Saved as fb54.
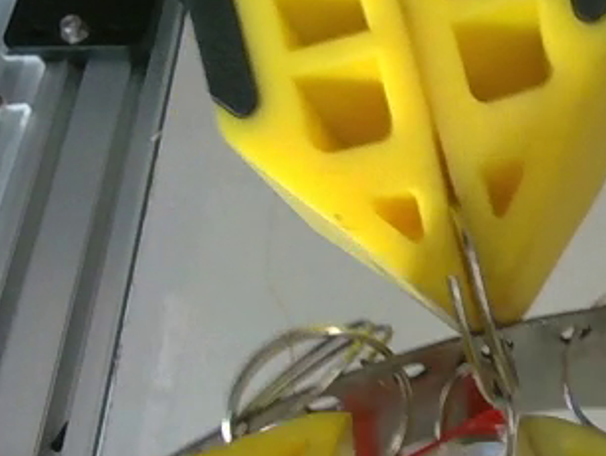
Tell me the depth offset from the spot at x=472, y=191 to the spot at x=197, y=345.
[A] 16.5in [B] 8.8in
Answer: B
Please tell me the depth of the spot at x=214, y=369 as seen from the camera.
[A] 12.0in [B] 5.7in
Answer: A
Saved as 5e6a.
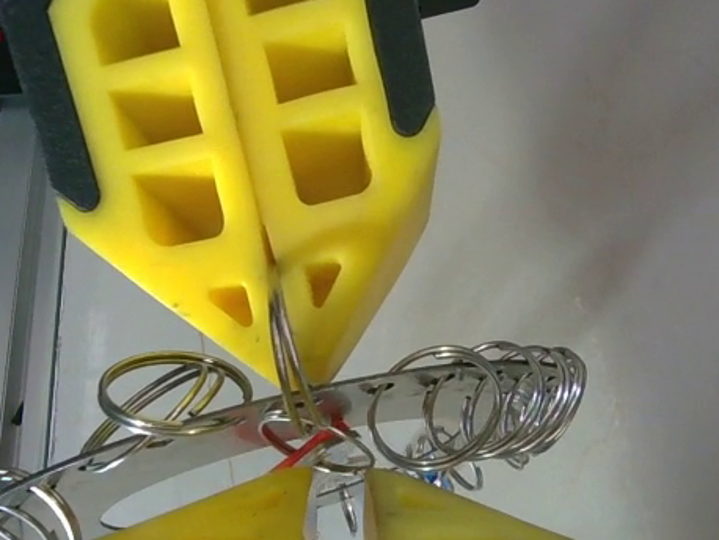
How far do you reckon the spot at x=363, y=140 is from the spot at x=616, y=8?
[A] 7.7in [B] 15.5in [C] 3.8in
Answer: B
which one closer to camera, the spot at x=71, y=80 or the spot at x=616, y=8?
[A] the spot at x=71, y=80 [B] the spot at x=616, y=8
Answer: A
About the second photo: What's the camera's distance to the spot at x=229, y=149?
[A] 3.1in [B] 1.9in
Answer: A
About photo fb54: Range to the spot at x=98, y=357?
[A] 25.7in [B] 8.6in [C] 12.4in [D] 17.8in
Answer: C
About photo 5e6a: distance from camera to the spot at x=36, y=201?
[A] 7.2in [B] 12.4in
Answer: B
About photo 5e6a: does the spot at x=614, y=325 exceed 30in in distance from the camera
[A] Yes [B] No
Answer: B
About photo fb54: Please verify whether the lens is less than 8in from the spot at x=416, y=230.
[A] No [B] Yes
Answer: B
